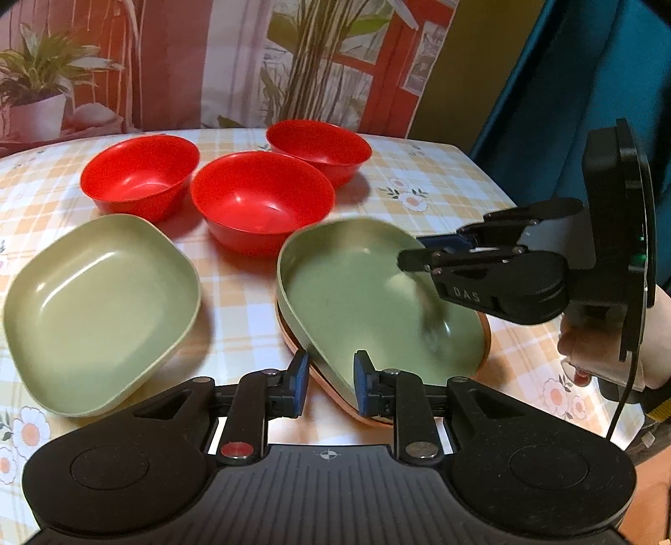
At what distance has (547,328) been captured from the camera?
27.3 cm

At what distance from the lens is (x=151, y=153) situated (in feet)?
0.790

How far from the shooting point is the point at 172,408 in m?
0.076

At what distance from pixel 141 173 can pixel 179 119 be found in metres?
0.238

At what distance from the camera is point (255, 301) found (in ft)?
0.683

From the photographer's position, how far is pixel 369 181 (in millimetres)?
347

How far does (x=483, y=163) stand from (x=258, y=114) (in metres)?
0.493

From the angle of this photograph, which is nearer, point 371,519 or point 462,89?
point 371,519

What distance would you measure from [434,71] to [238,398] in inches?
22.00

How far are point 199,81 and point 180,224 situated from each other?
29.4cm

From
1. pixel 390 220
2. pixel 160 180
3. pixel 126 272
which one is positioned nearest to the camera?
pixel 126 272

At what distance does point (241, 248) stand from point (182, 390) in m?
0.142

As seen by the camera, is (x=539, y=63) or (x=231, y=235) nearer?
(x=231, y=235)

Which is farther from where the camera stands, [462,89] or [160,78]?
[462,89]

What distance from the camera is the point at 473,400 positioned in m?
0.075

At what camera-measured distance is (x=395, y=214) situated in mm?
317

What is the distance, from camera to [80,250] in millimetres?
178

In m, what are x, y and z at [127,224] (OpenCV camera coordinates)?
(-0.145, -0.041, 0.192)

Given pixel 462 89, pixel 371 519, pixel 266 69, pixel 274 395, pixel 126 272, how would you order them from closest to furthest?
pixel 371 519, pixel 274 395, pixel 126 272, pixel 266 69, pixel 462 89

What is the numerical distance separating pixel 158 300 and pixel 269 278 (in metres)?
0.080

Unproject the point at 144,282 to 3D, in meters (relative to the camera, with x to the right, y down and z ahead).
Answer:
(-0.125, 0.002, 0.189)

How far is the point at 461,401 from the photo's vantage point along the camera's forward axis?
0.076 meters

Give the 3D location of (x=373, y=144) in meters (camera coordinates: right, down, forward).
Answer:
(0.066, -0.199, 0.427)
